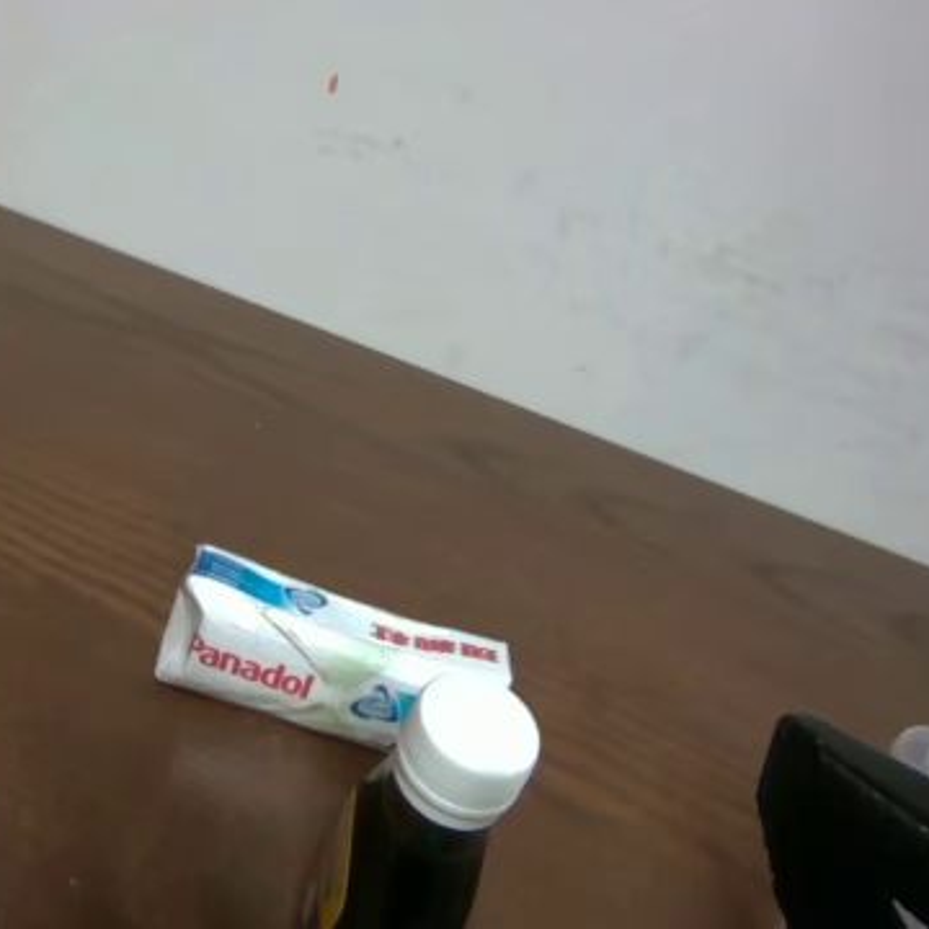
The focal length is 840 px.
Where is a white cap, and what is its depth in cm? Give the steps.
Pixel: (468, 749)
Opposite edges: (433, 818), (500, 684)
Apparent size = sqrt((500 - 433)^2 + (818 - 684)^2) = 150 px
True size: about 3.4 cm
Distance = focal length * true size / apparent size = 840 * 3.4 / 150 = 19.0 cm
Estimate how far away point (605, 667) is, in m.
0.401
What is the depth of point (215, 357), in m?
0.556
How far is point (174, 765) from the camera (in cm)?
28.9
